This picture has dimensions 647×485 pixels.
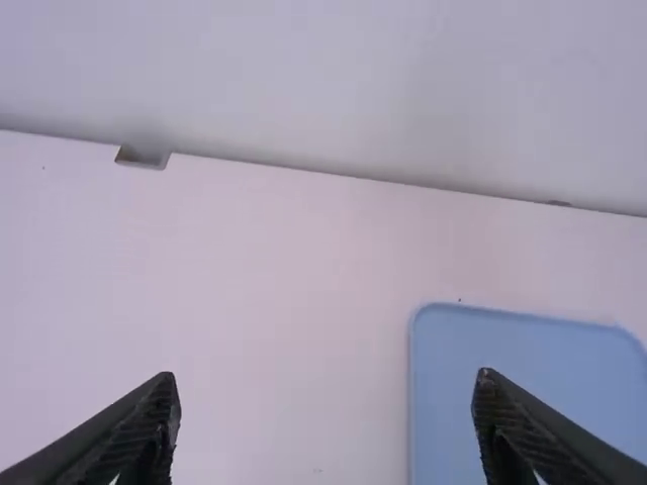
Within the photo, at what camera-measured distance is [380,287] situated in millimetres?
451

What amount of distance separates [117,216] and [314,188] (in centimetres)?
23.9

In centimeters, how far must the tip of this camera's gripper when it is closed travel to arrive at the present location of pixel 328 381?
31.3

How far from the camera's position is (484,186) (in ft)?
1.82

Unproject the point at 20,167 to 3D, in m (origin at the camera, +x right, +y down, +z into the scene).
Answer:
(-0.375, -0.098, 0.483)

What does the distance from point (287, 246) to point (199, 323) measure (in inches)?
5.15

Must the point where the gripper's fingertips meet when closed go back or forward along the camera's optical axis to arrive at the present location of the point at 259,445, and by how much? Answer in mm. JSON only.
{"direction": "forward", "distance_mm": 261}

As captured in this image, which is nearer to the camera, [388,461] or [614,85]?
[388,461]

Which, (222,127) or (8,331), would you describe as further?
(222,127)

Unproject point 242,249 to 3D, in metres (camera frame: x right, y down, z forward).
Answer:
(-0.095, 0.002, 0.458)

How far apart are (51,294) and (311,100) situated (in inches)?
13.84

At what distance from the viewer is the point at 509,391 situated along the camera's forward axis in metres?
0.08

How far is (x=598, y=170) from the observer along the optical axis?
1.678 ft

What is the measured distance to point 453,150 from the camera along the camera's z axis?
0.51m

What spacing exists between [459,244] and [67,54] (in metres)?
0.50

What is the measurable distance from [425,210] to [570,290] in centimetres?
19.9

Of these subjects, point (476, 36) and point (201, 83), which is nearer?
point (476, 36)

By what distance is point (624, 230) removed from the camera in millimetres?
534

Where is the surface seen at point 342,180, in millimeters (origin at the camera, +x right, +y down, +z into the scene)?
(23, -88, 526)

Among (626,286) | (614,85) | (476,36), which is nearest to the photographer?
(476,36)

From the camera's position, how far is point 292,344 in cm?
40.7

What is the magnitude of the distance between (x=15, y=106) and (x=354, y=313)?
50.4 cm

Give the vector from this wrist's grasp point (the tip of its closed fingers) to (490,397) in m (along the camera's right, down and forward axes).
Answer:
(0.035, -0.003, -0.011)

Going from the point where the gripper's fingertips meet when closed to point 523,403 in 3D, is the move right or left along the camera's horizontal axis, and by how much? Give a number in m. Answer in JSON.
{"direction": "right", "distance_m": 0.036}

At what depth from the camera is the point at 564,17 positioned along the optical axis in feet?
1.18

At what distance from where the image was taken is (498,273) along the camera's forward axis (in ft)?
1.57

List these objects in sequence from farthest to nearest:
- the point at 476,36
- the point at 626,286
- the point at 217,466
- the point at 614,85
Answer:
the point at 626,286, the point at 614,85, the point at 476,36, the point at 217,466
